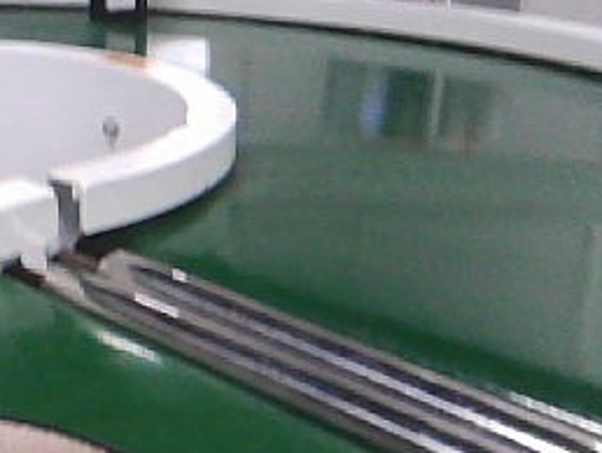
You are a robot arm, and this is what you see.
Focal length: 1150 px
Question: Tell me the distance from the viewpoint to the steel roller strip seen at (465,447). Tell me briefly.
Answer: 50.1 centimeters.

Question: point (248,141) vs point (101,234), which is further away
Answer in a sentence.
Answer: Point (248,141) is more distant.

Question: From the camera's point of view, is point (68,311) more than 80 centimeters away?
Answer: No

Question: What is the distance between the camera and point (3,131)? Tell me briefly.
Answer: Somewhere near 111.0 centimeters.

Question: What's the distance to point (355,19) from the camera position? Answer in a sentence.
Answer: The depth is 149.3 centimeters.

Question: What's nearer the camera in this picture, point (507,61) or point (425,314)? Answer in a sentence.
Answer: Point (425,314) is in front.

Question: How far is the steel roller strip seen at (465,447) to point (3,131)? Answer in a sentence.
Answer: It's about 73.2 centimeters.

